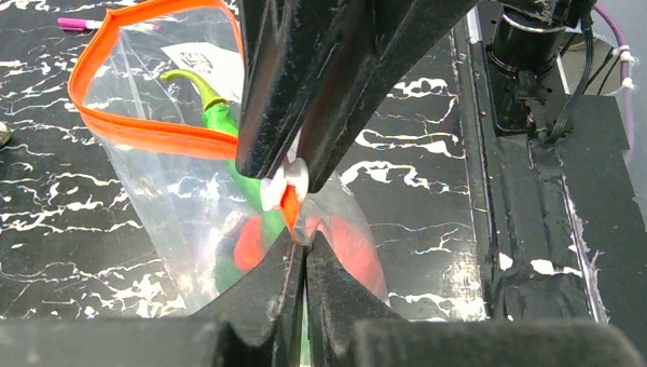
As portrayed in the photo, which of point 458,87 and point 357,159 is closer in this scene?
point 357,159

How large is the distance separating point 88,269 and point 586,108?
477 millimetres

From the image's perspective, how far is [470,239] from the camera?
0.39 m

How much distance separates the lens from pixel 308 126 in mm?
123

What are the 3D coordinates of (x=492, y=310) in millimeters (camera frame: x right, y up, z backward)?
(128, -96, -357)

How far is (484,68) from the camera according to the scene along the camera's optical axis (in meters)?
0.48

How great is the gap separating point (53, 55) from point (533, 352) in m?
0.64

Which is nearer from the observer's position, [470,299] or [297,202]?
[297,202]

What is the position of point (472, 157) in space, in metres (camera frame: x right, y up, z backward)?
(0.136, 0.024, -0.428)

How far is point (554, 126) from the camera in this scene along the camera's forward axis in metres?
0.39

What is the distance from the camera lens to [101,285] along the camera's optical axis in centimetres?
38.9

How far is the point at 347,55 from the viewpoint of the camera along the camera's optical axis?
0.10 m

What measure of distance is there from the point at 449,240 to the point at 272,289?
0.32 meters

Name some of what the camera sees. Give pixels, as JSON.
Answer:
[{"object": "long green pepper", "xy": [217, 116]}]

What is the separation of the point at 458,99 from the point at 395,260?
183mm

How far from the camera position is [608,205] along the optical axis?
0.39m

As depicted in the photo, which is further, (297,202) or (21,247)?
(21,247)

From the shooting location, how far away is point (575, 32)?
18.52 inches
